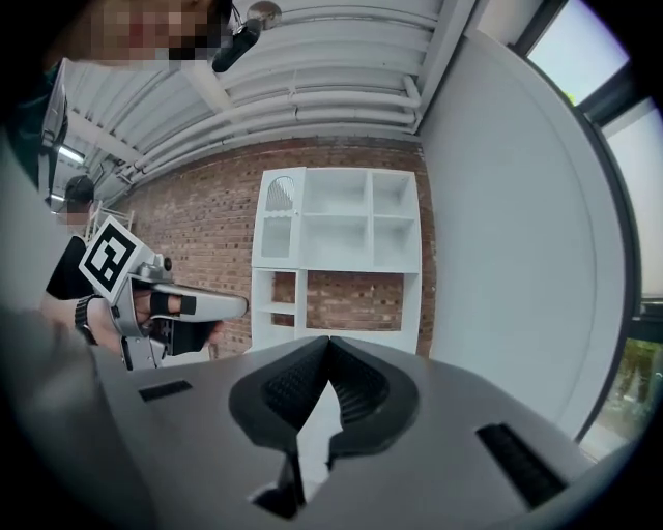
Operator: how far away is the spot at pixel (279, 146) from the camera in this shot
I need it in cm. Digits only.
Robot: 129.2
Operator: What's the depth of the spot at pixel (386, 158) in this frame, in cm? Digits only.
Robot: 122.2
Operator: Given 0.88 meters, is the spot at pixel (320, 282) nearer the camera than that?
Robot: no
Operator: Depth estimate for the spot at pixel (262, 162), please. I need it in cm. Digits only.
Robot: 128.5
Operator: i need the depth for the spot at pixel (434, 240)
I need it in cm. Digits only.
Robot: 115.3
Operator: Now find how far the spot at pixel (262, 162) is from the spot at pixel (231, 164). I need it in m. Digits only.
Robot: 0.391
